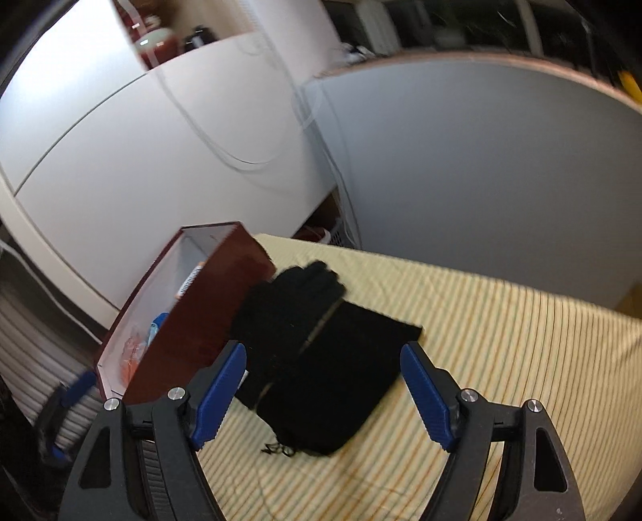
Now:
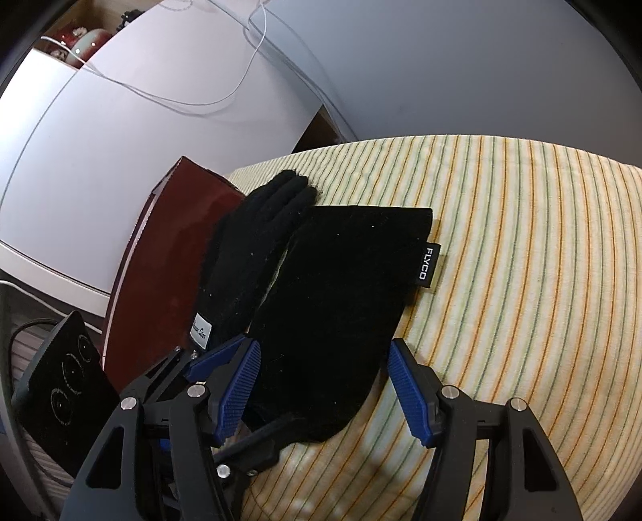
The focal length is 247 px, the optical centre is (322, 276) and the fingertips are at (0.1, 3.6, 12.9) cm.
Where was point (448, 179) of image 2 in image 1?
[438, 304]
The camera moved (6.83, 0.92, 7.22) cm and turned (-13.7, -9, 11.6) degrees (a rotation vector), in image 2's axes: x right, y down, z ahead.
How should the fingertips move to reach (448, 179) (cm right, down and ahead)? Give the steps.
Match in image 1: (438, 304)
Lens distortion: too large to triangulate
Estimated depth ~ 12.8 cm
Right of the camera ~ 7.7 cm
Down from the camera ~ -5.9 cm
Offset = (right, down, depth) - fingertips = (7.7, -5.9, 12.8) - (0.1, 3.6, 12.9) = (7.6, -9.5, -0.1) cm
Between the fingers? no
